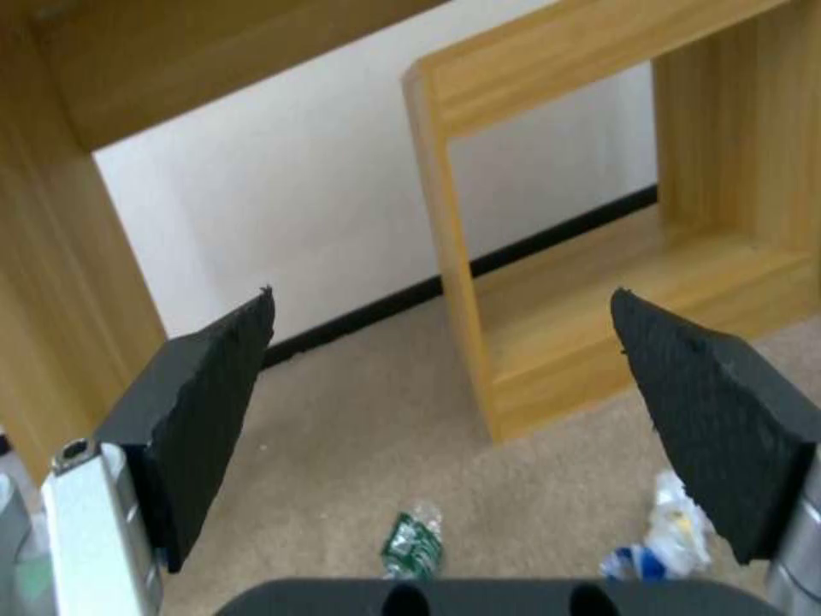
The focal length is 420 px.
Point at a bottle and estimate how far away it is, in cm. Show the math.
Location: (412, 540)
Edge pixels: (385, 542), (442, 540)
Span in pixels = sqrt((442 - 385)**2 + (542 - 540)**2) = 57 px
True span ~ 7.7 cm
Depth = focal length * true span / span in pixels = 420 * 7.7 / 57 = 56.7 cm
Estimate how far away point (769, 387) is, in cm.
8.0
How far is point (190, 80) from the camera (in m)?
0.801
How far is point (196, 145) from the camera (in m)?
1.111
